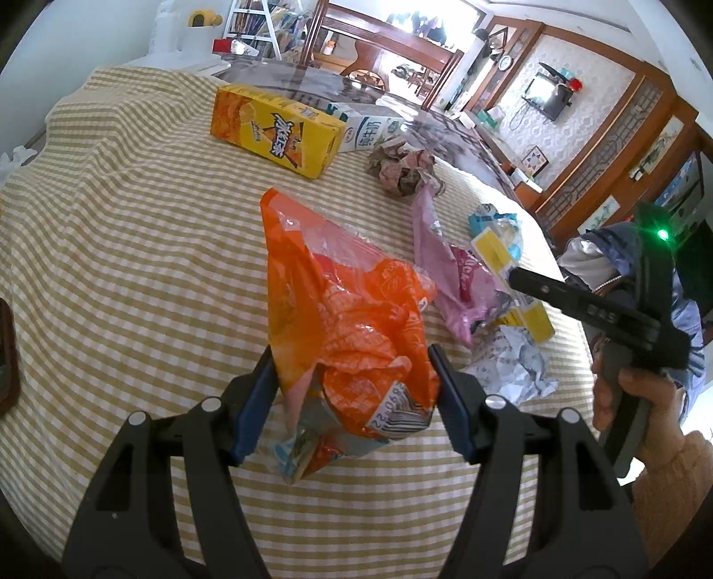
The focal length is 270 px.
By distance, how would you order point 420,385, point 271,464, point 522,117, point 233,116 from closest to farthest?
point 420,385 < point 271,464 < point 233,116 < point 522,117

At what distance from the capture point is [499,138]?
9.173ft

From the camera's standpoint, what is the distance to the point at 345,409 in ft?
0.27

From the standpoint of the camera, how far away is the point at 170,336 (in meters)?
0.13

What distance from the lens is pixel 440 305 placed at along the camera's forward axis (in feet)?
0.66

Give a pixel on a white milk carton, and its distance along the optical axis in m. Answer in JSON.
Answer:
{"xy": [370, 129], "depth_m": 0.295}

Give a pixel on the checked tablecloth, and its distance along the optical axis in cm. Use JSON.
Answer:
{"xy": [134, 250], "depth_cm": 14.2}

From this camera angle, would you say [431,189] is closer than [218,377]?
No

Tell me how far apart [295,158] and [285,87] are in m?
0.29

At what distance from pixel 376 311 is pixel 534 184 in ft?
9.48

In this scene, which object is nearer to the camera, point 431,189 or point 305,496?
point 305,496

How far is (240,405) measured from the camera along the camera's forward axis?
73 mm

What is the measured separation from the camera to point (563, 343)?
266mm

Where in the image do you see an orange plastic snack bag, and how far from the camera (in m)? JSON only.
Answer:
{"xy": [348, 312], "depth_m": 0.092}

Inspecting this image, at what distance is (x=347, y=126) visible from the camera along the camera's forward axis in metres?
0.27

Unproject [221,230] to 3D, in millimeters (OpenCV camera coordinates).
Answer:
(-96, -36, 180)

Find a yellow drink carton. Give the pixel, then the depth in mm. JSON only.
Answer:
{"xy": [276, 129], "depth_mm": 216}

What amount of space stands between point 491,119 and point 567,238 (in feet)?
6.92

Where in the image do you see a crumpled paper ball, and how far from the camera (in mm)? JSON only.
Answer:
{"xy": [406, 169], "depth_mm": 248}

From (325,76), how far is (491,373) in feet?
2.15

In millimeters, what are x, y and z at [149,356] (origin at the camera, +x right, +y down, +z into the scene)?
(-113, 42, 115)

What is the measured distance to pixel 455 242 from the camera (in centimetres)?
28.0
